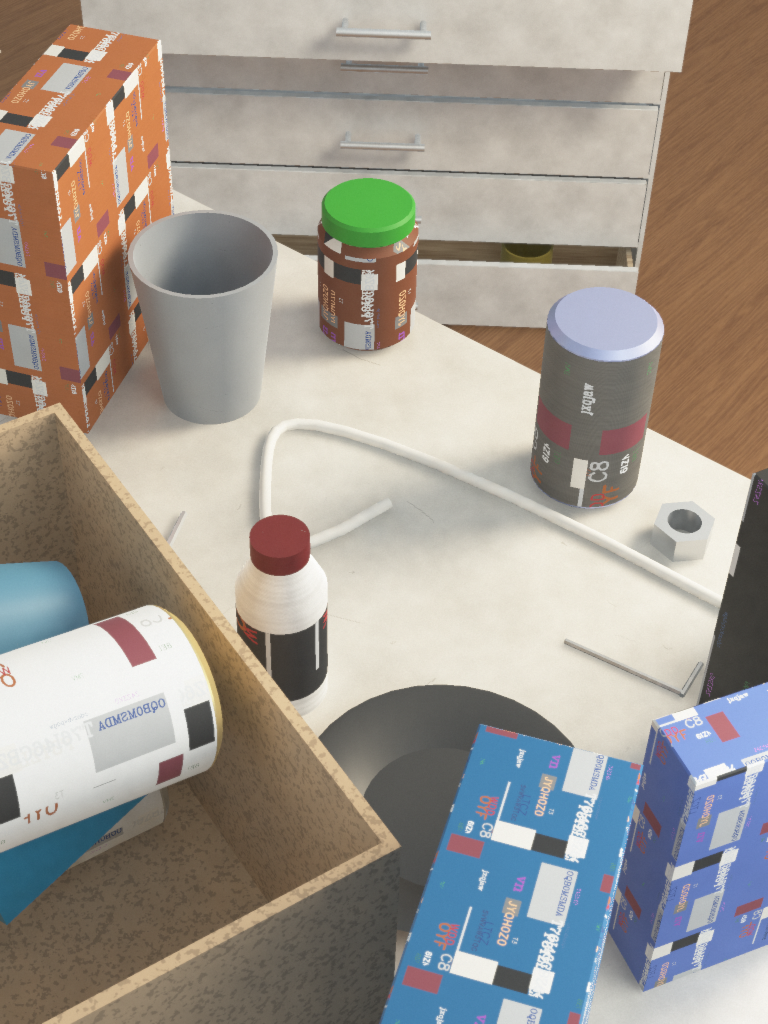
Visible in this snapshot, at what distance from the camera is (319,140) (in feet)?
7.74

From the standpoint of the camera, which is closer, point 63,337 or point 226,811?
point 226,811

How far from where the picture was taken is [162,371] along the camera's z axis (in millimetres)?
1035

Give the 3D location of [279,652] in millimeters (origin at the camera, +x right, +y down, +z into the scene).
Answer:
(-53, 71, 850)

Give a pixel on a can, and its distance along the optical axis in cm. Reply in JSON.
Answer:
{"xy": [595, 396], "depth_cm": 94.1}

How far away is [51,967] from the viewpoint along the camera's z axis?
77.7 centimetres

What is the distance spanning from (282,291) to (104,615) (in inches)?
14.19

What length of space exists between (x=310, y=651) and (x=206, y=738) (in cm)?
18.2

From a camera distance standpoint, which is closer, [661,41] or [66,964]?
[66,964]

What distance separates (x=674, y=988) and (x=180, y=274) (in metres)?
0.53

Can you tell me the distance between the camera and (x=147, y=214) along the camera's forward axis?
1.06 metres

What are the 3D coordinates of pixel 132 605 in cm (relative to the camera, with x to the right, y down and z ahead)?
(-12.2, 4.5, 81.3)

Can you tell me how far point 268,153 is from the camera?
237.5 cm

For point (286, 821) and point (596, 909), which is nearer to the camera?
point (596, 909)

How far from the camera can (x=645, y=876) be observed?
73.9 cm

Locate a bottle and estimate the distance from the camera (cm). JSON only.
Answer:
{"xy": [285, 609], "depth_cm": 83.1}

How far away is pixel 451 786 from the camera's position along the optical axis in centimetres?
85.5

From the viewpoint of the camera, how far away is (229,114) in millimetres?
2333

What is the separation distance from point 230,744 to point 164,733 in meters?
0.09
